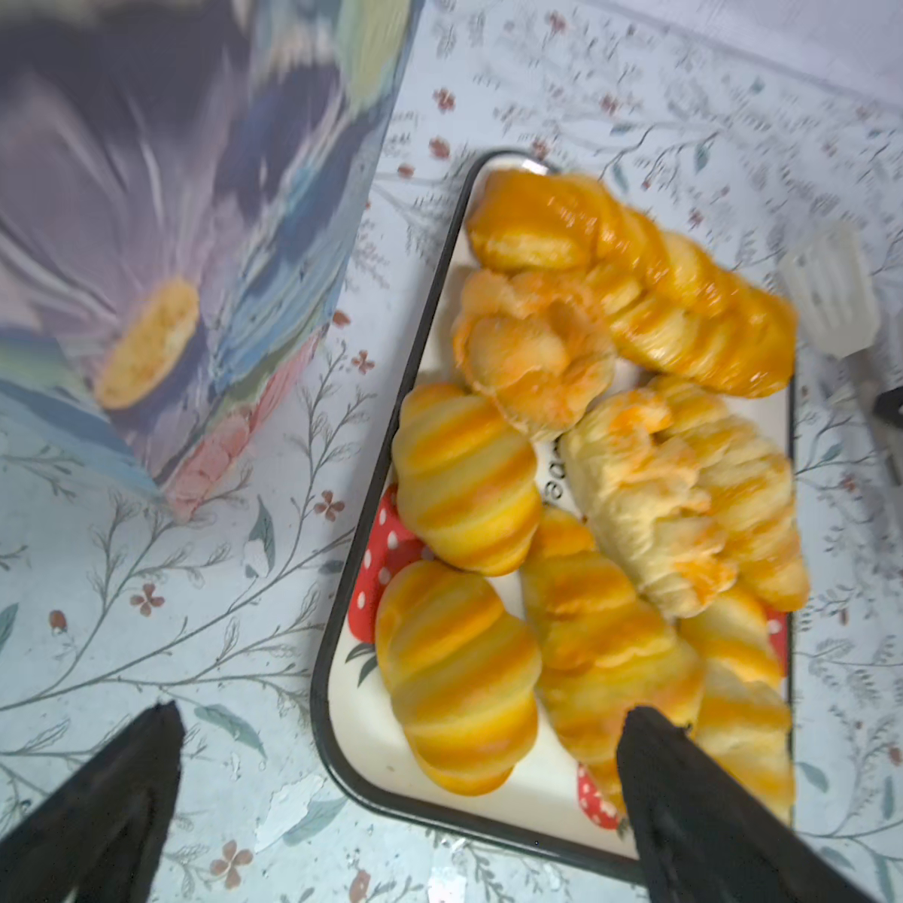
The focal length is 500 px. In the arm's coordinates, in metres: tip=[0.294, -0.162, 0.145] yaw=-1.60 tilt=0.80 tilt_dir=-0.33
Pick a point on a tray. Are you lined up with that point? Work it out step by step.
Tray: at (351, 725)
Where the gripper would land, going straight down: (296, 662)
Error right in the picture ≈ 0.024 m
Error up in the picture ≈ -0.024 m
Picture right, in the arm's axes = (cos(yaw), sin(yaw)) = (cos(-1.60), sin(-1.60)) = (-0.029, -1.000)
Picture up, in the arm's axes = (-sin(yaw), cos(yaw)) = (1.000, -0.029)
Move = error right × picture right + error up × picture up = 0.024 × (-0.029, -1.000) + (-0.024) × (1.000, -0.029) = (-0.025, -0.023) m
Target = tip + move = (0.294, -0.162) + (-0.025, -0.023) = (0.269, -0.185) m
Length of the move = √((-0.025)² + (-0.023)²) = 0.034 m
Lined up (within 0.02 m)? 0.034 ≥ 0.02, so no
